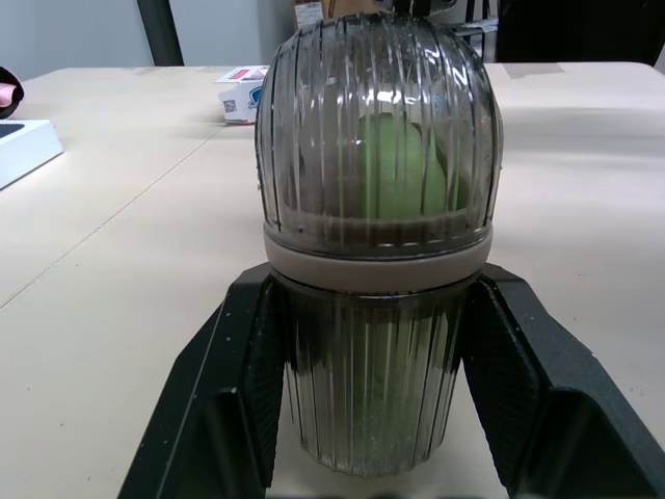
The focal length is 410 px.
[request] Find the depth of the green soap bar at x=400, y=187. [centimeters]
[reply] 6.1 cm.
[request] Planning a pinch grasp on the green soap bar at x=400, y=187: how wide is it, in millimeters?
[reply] 12 mm.
